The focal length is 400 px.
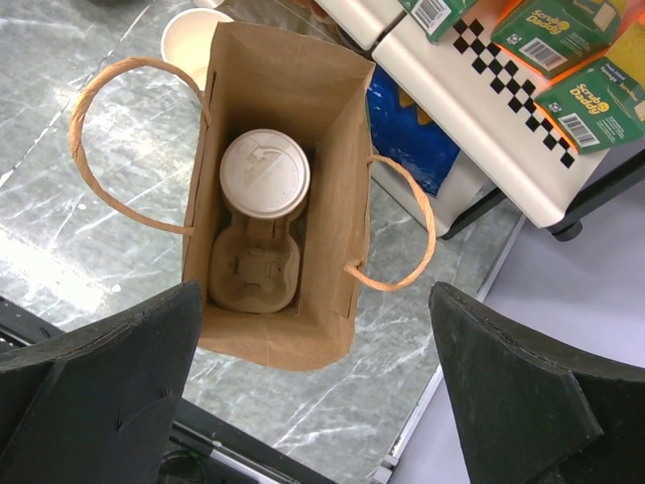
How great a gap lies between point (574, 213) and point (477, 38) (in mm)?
181

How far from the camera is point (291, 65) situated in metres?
0.303

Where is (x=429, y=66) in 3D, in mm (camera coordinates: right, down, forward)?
(86, -149, 339)

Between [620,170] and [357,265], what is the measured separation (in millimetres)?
259

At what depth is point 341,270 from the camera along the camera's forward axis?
318 mm

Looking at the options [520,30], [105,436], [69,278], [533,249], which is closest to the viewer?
[105,436]

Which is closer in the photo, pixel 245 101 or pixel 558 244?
pixel 245 101

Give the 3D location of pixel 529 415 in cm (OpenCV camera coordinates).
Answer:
(3.8, 3.3, 7.5)

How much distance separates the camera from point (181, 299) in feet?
0.419

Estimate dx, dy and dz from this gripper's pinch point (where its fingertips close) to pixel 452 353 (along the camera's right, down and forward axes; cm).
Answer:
(4.3, 1.7, -2.7)

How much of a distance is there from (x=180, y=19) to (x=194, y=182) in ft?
0.837

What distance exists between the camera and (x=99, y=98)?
48.7 cm

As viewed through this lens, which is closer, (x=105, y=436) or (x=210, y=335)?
(x=105, y=436)

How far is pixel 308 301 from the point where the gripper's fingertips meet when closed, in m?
0.293

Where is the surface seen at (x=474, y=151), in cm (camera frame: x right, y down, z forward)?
(13.1, -8.0, 35.8)

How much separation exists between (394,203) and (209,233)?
286mm

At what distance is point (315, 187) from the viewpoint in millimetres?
475

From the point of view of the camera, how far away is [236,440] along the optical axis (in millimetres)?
511

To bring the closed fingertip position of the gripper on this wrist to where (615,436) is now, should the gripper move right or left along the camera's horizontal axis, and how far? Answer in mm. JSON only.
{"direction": "right", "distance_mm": 45}

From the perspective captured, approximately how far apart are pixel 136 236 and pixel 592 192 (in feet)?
1.633

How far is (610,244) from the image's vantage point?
492mm

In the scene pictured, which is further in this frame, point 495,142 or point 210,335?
point 495,142

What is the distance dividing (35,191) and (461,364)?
532mm

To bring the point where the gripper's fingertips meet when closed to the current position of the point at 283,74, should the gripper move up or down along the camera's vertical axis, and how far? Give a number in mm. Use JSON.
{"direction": "up", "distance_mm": 151}

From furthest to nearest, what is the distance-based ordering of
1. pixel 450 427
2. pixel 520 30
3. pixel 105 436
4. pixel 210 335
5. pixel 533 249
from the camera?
pixel 533 249 > pixel 450 427 > pixel 520 30 > pixel 210 335 > pixel 105 436

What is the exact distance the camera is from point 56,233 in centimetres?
46.9

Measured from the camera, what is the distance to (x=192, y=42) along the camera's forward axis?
1.387 ft
